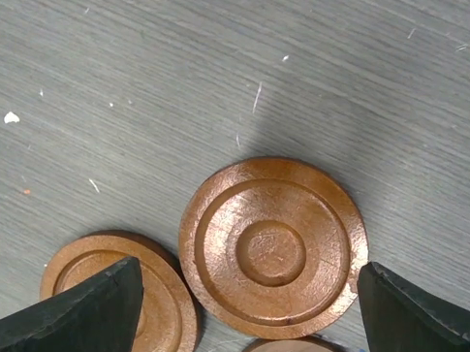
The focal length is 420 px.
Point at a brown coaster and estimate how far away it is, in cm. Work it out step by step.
Position in the image: (272, 228)
Endpoints: (179, 248), (366, 248)
Size in the image = 366 − 179 = 187 px
Physical size ≈ 10.7 cm
Distance = focal length × physical size / size in the image = 420 × 10.7 / 187 = 24.0 cm
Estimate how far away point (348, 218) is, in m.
0.228
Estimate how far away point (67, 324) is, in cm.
9.2
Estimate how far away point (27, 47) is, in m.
0.241
